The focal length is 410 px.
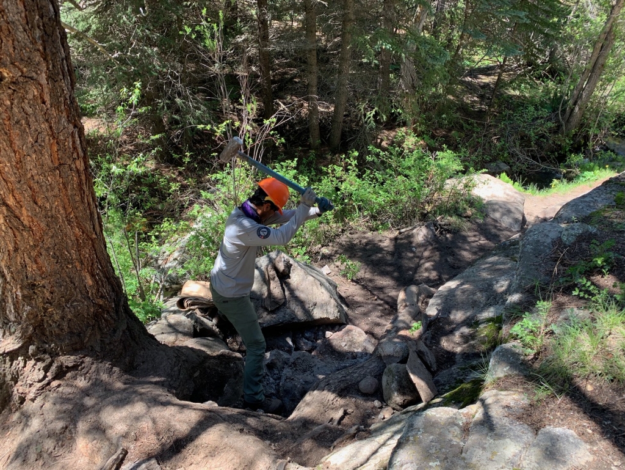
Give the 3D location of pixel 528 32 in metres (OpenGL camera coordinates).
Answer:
(6.72, 6.29, -12.88)

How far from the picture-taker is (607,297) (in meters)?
2.88

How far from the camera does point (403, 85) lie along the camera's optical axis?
37.6 feet

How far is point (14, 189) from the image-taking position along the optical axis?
8.25 feet

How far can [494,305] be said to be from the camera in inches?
165

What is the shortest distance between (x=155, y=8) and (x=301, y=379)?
339 inches

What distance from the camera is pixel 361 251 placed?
24.0 ft

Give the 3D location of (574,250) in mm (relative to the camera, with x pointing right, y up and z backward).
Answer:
(2307, -134, -3650)

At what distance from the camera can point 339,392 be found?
11.9 ft

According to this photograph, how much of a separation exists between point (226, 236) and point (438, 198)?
5.47 meters

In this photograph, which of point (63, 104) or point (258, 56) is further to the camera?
point (258, 56)

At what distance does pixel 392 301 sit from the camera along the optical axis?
604 cm

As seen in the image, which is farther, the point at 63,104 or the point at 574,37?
the point at 574,37

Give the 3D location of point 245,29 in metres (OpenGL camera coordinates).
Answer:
(-1.68, 5.13, -10.34)

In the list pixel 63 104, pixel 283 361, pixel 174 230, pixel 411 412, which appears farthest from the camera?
pixel 174 230

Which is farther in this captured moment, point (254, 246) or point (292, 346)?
point (292, 346)

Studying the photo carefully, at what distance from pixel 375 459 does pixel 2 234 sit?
2670mm

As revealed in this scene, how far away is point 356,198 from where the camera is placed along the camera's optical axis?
7977mm

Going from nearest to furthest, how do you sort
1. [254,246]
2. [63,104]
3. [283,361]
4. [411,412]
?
[63,104], [411,412], [254,246], [283,361]

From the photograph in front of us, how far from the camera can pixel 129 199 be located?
19.0ft

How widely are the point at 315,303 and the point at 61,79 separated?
11.8ft

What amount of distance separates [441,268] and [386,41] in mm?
5493

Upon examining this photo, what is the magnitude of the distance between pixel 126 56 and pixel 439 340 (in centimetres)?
832
